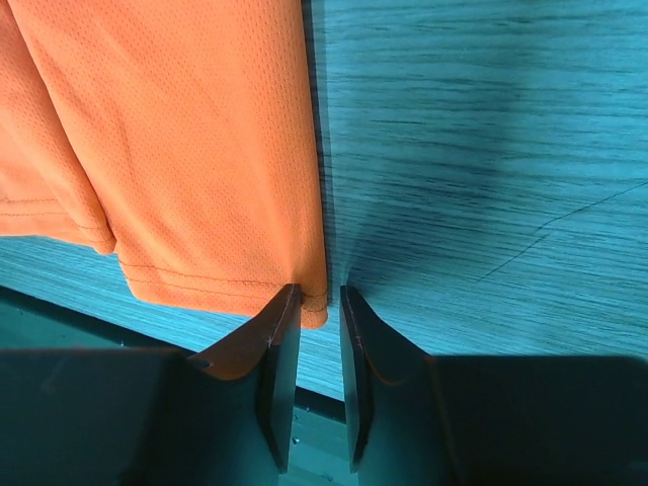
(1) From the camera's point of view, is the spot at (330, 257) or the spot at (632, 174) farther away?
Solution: spot at (330, 257)
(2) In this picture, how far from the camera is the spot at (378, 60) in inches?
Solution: 3.9
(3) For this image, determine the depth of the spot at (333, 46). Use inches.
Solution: 4.0
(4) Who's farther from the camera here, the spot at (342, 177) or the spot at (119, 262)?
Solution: spot at (119, 262)
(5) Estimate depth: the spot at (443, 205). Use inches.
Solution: 4.5
